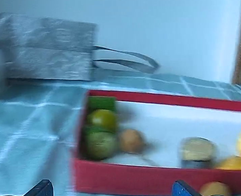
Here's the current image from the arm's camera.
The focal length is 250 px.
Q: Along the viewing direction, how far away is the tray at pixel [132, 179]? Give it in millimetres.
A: 202 millimetres
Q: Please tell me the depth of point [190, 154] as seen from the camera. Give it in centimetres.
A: 23.0 centimetres
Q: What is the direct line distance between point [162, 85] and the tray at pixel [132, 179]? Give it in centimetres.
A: 37.0 centimetres
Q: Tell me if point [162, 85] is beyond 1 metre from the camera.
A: No
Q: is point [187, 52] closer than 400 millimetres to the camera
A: No
